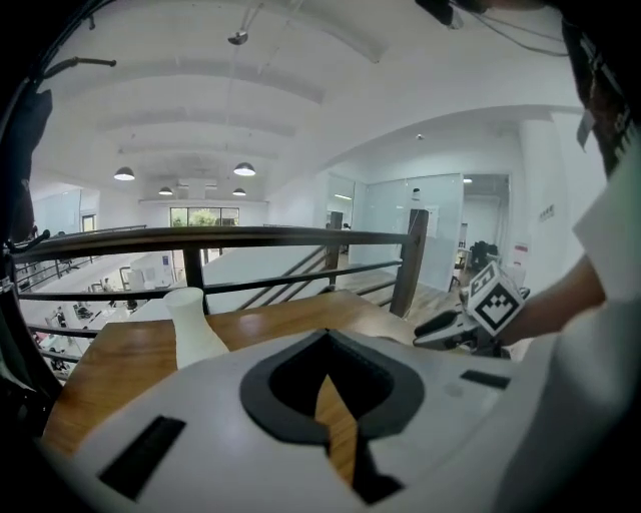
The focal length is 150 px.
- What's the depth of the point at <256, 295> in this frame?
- 197.8 centimeters.
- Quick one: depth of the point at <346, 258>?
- 438.6 centimeters.
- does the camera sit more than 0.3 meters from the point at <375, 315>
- Yes.
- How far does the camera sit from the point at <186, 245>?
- 41.3 centimeters.
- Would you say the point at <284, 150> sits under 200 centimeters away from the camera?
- No.
